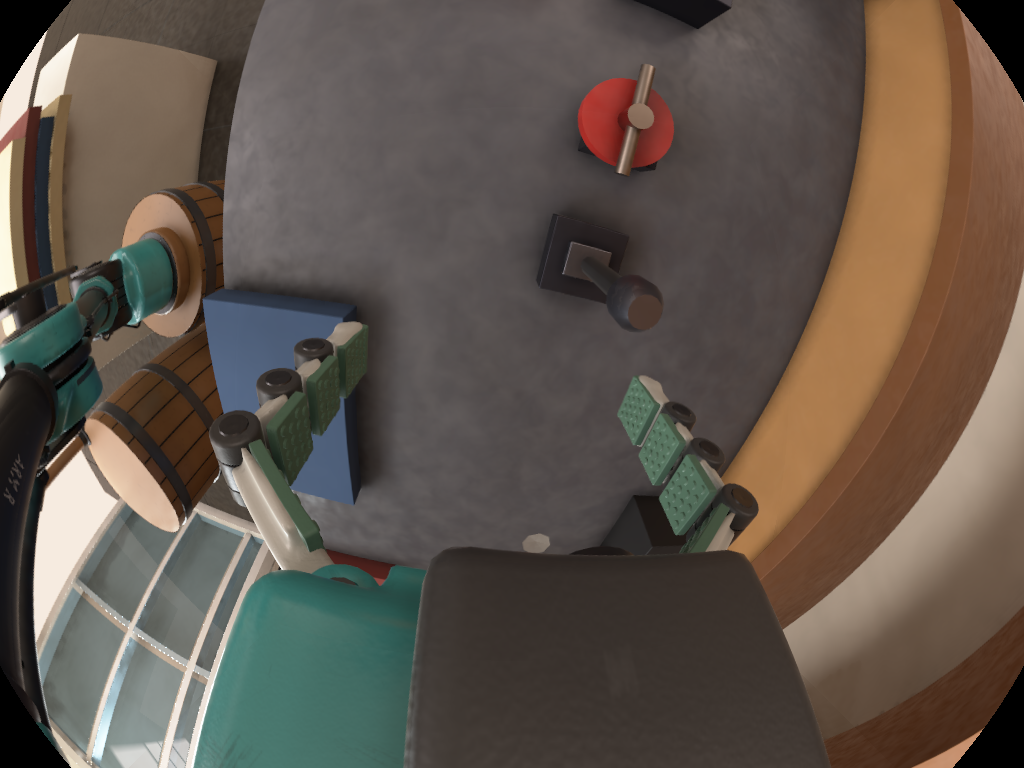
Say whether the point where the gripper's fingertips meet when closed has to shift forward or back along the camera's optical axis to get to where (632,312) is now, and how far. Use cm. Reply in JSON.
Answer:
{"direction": "forward", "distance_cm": 7.7}

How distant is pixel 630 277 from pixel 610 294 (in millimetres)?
20

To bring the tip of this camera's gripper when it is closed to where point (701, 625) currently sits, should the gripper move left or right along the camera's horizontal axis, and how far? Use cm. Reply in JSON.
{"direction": "right", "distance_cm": 1.9}

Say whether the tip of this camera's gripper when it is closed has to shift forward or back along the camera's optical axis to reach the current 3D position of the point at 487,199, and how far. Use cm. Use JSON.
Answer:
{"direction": "forward", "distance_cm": 23.2}

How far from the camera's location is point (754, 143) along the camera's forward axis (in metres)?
0.329

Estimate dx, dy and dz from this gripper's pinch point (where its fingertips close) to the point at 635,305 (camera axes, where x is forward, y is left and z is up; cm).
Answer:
(7.4, -8.8, 4.8)

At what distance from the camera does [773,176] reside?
0.350 meters

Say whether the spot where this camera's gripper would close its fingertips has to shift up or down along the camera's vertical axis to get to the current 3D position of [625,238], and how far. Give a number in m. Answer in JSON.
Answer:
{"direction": "up", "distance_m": 0.165}

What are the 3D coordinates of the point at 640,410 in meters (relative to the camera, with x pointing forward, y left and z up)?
(0.141, -0.054, -0.011)

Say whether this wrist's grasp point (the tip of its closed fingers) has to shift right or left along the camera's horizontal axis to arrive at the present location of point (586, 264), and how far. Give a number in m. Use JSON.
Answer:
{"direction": "right", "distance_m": 0.081}

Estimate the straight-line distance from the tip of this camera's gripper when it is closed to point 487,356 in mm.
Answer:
342

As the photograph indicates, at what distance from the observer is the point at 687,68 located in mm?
283

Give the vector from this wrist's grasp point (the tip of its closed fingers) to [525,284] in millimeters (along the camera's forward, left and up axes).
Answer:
(289, -22, 122)

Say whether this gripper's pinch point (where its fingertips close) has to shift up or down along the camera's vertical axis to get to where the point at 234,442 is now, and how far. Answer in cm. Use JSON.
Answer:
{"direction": "down", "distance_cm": 1.9}

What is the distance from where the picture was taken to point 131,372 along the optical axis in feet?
4.541

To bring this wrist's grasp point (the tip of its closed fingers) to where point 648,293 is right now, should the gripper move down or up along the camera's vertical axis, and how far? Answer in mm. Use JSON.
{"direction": "up", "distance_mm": 56}

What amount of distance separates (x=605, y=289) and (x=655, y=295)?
65 millimetres

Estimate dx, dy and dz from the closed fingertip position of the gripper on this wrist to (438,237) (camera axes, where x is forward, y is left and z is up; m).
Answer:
(0.253, 0.086, 0.175)

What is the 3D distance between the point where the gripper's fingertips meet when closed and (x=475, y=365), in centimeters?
34.9

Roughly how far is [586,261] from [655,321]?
0.148 metres
